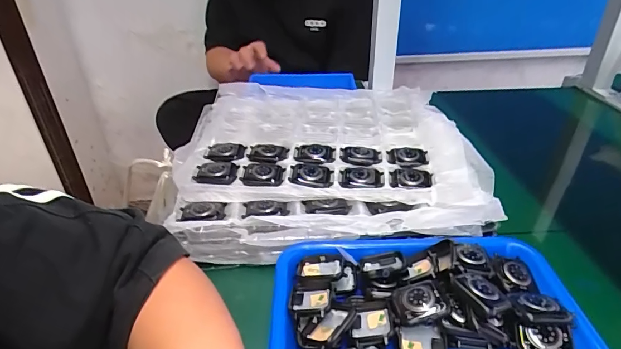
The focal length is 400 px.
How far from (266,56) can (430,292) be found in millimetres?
664

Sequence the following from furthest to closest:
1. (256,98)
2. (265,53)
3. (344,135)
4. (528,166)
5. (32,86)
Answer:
(32,86) > (528,166) > (265,53) > (256,98) > (344,135)

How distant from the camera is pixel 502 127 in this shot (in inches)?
35.39

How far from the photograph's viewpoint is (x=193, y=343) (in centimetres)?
25.3

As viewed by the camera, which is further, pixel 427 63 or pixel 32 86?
pixel 427 63

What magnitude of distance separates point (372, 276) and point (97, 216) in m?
0.229

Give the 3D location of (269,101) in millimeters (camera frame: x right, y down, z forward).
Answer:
(-65, -116, 642)

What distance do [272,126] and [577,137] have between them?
0.658 meters

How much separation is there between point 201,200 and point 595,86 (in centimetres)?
77.1

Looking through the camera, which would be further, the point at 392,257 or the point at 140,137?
the point at 140,137

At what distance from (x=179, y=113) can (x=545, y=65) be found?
3.758ft

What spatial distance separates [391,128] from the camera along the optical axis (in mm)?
556

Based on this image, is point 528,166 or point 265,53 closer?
point 265,53

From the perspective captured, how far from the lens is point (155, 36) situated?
130.0 cm

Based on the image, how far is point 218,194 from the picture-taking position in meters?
0.436

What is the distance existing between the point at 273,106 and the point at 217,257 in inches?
11.53

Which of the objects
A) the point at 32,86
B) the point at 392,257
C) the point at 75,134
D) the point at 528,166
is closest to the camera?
the point at 392,257

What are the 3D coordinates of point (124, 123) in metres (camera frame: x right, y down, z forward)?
(-0.643, -0.176, 1.396)

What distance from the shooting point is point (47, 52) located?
134.3cm

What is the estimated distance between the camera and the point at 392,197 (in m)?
0.423

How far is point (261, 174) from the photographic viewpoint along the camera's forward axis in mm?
456

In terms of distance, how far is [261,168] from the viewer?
0.469m

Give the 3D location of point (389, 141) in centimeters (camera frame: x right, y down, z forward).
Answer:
(10.9, -4.6, 55.9)
